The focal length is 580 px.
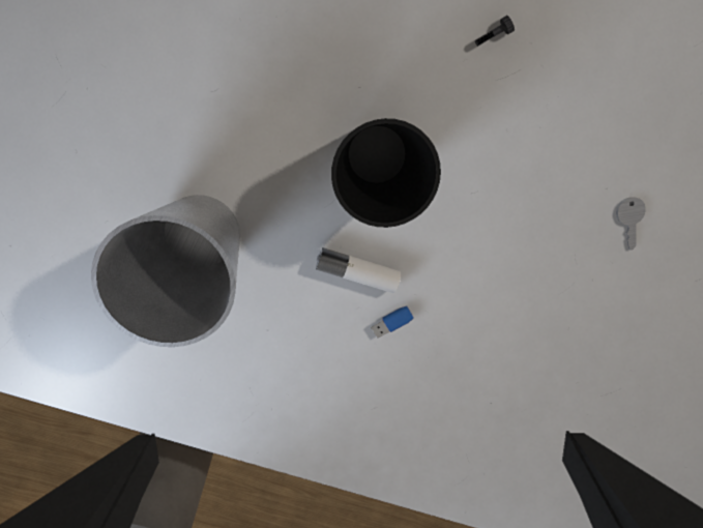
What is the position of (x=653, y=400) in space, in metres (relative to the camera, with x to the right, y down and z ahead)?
(0.271, 0.122, 0.515)

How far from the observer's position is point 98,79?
1.335 ft

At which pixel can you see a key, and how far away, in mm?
(631, 217), 452 mm

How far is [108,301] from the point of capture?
1.168 feet

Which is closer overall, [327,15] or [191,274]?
[327,15]

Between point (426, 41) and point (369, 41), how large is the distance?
0.040 meters

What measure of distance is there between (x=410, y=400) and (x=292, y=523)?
126.4 cm

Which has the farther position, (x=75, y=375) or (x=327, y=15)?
(x=75, y=375)

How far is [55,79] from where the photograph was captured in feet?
1.332

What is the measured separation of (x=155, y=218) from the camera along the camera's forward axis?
334 mm

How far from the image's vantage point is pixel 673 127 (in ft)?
1.418

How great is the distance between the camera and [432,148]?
35.3 centimetres

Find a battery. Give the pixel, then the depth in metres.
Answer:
(357, 270), 0.444 metres

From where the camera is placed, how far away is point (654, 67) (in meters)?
0.417

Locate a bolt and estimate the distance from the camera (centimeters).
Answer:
(497, 30), 39.7 centimeters

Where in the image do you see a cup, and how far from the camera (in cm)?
[385,173], 43.3 cm

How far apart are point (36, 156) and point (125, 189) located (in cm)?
6.6

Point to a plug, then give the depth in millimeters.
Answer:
(391, 321), 470 millimeters

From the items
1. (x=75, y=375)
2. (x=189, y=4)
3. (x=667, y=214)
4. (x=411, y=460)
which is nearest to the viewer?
(x=189, y=4)

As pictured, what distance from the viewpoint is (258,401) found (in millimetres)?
501

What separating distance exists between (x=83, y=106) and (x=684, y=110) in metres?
0.440

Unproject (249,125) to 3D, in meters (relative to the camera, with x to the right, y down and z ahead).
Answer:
(-0.075, -0.101, 0.421)
